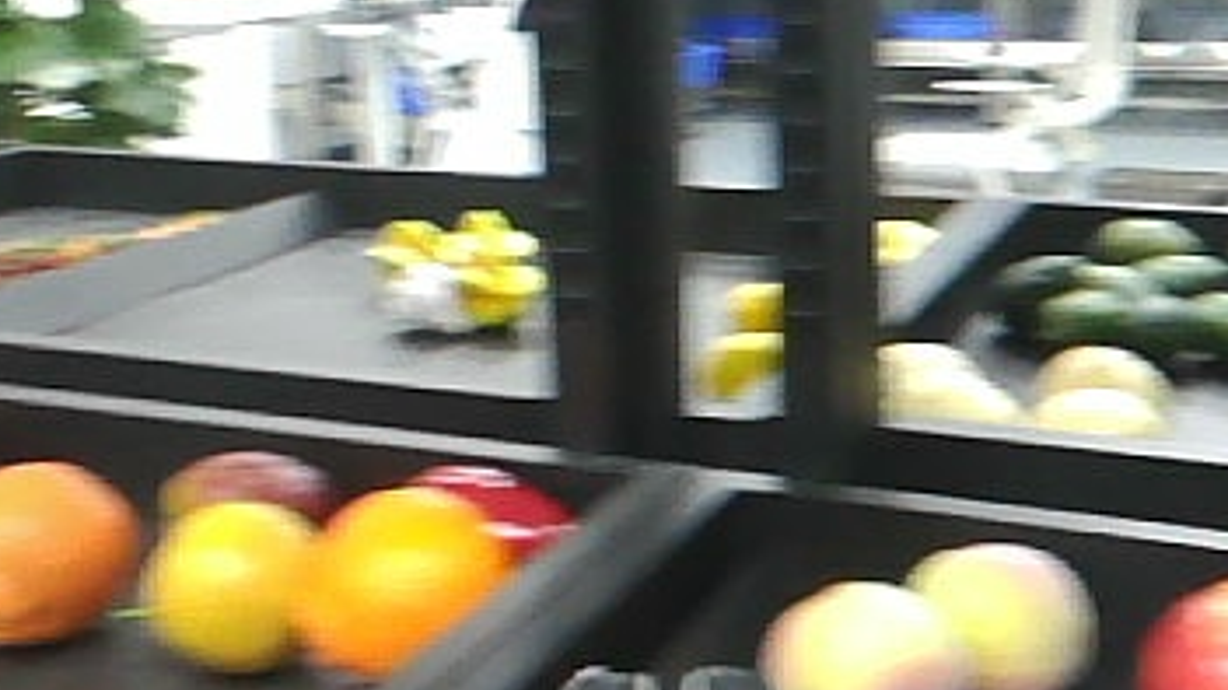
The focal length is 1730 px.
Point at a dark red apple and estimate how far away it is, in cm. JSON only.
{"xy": [246, 474], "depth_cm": 92.9}
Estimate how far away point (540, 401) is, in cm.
105.9
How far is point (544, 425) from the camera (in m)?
1.06
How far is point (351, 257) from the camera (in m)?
1.78
